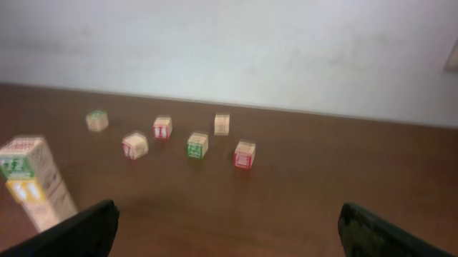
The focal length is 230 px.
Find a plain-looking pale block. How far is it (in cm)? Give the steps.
Location: (134, 141)
Endpoints: (124, 150), (147, 140)
Size in the image = √((147 − 124)² + (150 − 140)²) = 25 px
Actual size ≈ 4.4 cm
Depth = focal length × actual size / size in the image = 230 × 4.4 / 25 = 40.5 cm
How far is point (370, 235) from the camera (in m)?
0.07
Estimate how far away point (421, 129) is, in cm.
53.9
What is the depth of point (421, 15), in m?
0.47
